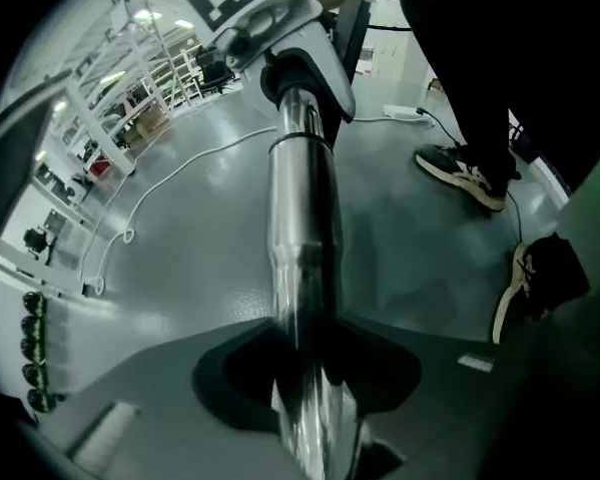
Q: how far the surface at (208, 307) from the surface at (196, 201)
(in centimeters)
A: 26.5 cm
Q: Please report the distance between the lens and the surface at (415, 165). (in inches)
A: 12.7 in
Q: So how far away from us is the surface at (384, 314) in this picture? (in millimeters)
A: 194 mm
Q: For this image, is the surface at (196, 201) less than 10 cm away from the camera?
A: No
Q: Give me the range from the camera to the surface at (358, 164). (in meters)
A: 0.335 m
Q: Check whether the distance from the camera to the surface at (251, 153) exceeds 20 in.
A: No
